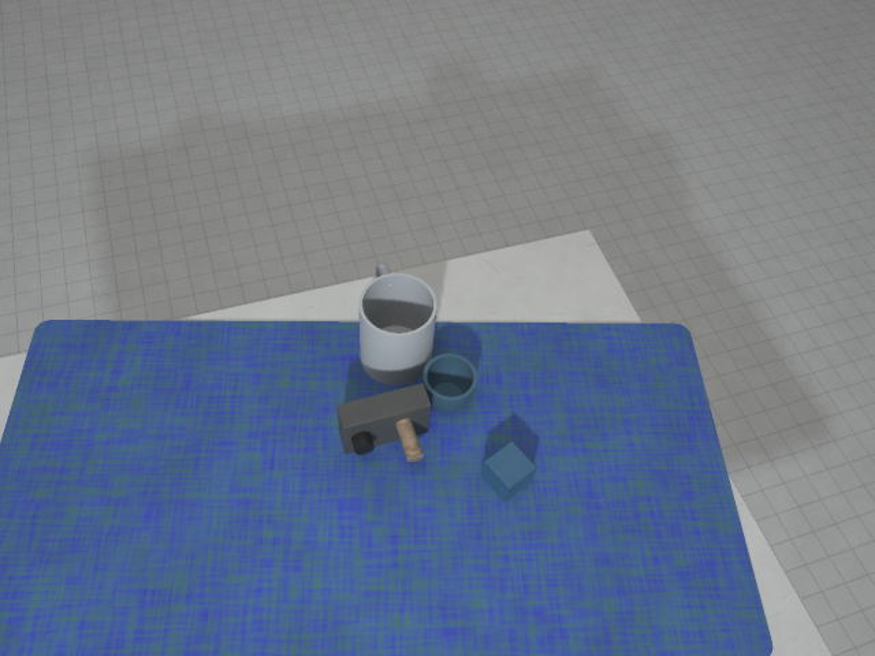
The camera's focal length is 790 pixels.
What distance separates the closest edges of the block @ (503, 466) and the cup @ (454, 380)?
5.5 cm.
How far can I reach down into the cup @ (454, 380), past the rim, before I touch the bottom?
3.6 cm.
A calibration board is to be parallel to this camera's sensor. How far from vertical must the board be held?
55°.
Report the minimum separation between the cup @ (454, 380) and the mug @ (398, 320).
0.8 cm.
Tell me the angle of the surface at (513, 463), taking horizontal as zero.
0°.
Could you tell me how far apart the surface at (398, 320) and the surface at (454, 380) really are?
8.5 cm.
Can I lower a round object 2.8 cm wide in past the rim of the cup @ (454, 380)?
Yes.
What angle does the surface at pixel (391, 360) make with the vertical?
0°.
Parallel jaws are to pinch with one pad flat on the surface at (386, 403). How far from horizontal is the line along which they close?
90°.
